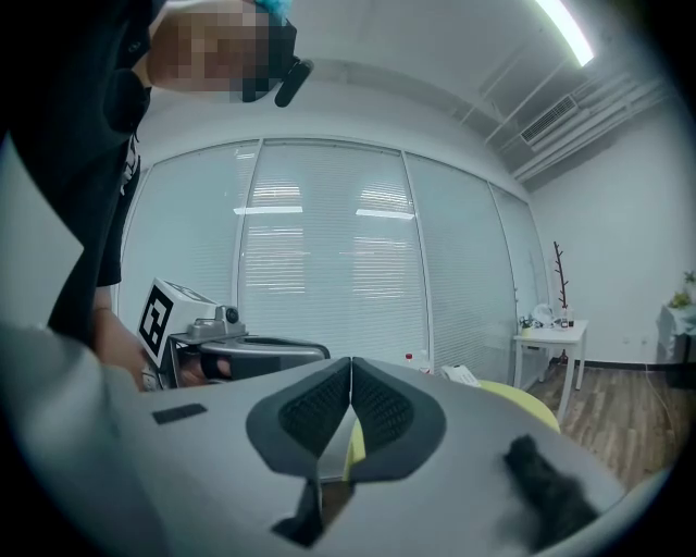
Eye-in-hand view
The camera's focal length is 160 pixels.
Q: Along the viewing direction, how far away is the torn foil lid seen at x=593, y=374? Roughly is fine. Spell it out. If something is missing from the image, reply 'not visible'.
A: not visible
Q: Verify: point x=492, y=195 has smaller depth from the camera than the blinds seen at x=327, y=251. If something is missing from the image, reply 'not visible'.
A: Nope
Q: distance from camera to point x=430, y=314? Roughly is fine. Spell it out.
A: Ninety-six centimetres
